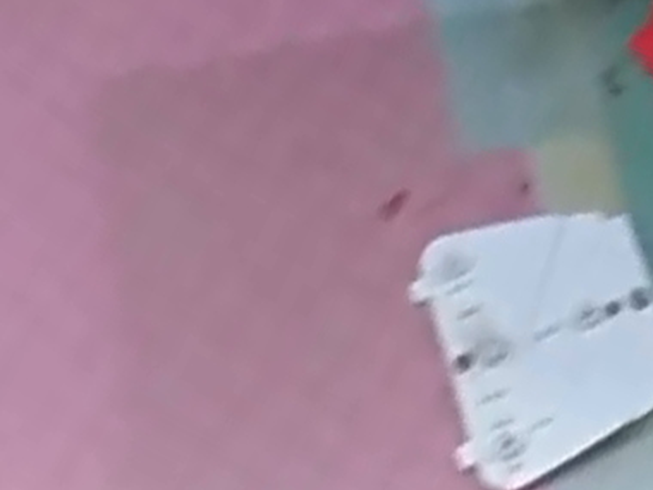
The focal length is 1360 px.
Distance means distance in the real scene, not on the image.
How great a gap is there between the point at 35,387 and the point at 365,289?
102mm

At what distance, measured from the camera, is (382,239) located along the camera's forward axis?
437mm

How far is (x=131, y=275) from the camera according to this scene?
437mm

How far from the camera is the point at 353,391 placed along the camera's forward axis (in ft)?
1.354

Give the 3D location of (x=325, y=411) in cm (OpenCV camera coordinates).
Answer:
(0.0, 5.0, 41.0)

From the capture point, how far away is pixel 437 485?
39.0 cm

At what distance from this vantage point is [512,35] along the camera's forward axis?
467 mm

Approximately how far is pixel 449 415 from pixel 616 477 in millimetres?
52

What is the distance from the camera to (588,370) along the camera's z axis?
1.269ft

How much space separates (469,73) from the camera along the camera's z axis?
1.516ft

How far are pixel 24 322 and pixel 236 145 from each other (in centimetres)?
8.9

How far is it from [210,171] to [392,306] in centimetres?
7.9

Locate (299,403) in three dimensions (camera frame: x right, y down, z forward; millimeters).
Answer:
(-8, 47, 412)

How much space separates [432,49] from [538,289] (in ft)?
0.355

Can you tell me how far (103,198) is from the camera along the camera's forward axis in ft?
1.492

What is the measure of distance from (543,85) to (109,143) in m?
0.144

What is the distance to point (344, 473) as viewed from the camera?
397 mm

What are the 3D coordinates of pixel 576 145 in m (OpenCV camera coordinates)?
(0.081, -0.033, 0.441)
